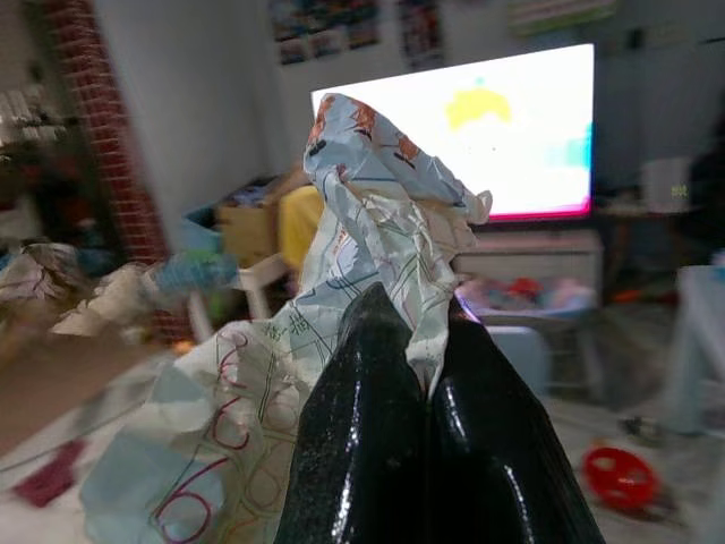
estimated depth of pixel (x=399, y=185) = 3.7 in
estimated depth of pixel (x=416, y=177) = 4.0 in
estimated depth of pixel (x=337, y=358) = 2.5 in
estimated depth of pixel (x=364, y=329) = 2.5 in
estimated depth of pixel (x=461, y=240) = 4.1 in
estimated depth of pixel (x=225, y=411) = 3.8 in
